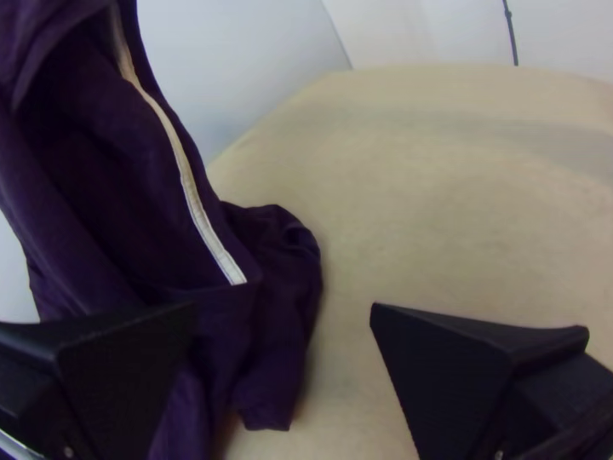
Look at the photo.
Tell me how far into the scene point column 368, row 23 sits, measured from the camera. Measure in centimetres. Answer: 77.7 cm
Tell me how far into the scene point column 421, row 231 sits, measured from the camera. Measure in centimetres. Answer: 21.4 cm
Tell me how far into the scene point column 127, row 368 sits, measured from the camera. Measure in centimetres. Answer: 5.6 cm
